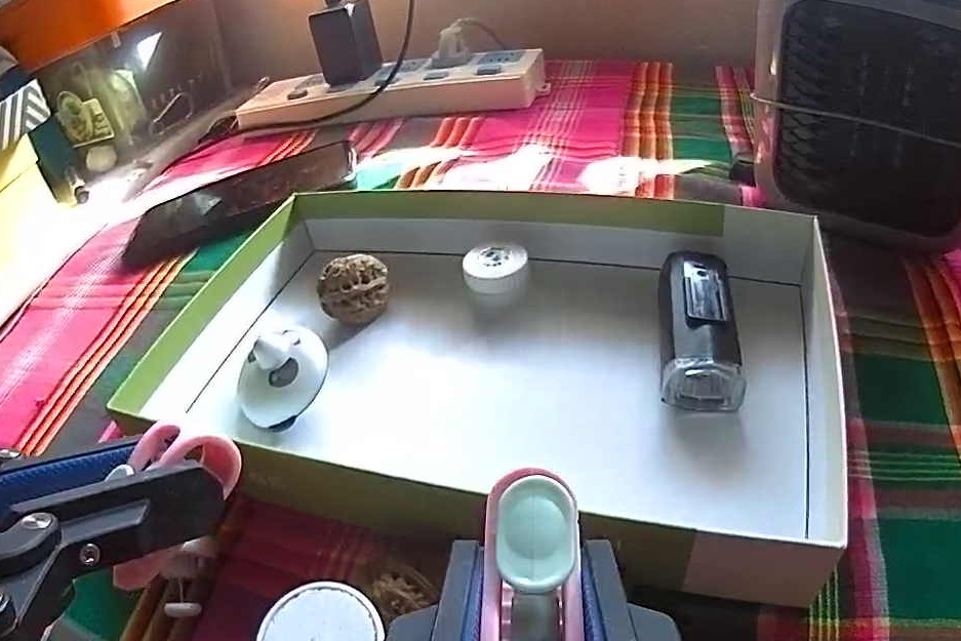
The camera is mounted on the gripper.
the walnut at (354, 285) span across = 1.1 inches
